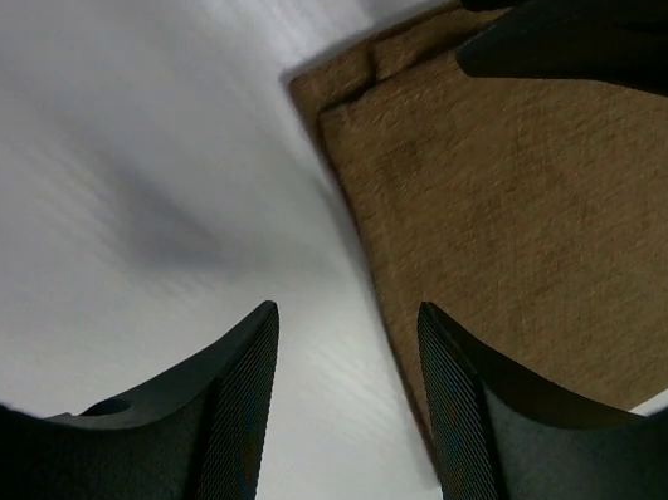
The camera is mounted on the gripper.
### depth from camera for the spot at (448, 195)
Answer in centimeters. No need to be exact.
17 centimeters

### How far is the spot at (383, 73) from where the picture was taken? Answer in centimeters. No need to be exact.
14 centimeters

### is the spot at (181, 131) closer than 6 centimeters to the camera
no

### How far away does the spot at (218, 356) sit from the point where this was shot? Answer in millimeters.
101 millimeters

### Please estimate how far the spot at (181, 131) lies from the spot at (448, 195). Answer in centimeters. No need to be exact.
9 centimeters

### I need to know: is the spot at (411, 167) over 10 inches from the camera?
no

